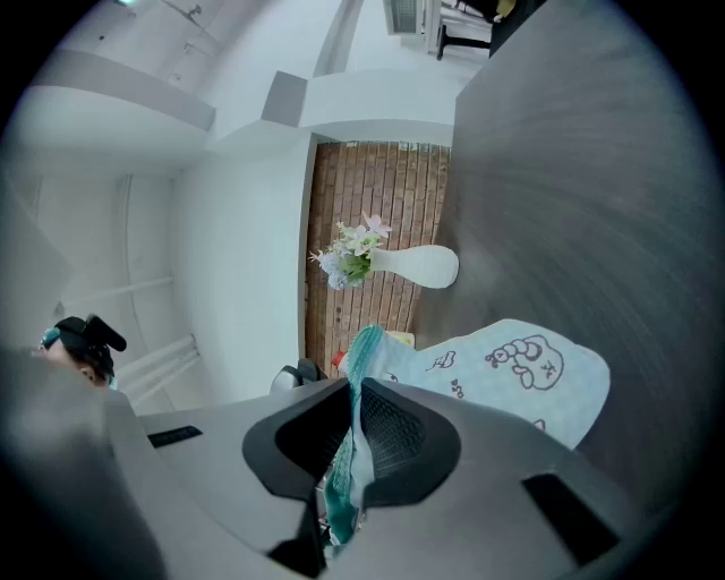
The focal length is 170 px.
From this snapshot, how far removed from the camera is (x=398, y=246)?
95.5 centimetres

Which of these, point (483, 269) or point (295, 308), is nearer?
point (483, 269)

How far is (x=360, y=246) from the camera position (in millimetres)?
341

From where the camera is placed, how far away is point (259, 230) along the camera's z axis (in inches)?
38.62

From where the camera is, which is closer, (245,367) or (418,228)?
(418,228)

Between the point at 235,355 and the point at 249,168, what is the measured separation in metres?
1.500

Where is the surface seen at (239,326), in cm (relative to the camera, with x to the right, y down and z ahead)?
(-93.4, 25.8, 119.1)

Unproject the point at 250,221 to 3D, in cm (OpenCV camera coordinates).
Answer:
(-70.9, -48.5, 98.3)

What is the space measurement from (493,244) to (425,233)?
29.82 inches

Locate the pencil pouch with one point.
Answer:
(510, 368)

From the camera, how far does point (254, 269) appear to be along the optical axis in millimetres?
1046

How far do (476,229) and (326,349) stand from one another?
1.158 meters

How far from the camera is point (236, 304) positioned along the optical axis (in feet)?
3.774

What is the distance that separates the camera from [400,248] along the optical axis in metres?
0.955

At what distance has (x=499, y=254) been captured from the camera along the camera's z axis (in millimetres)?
204

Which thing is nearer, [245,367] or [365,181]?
[365,181]

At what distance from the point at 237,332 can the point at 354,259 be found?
1.347m

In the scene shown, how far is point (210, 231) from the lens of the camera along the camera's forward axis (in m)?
1.086
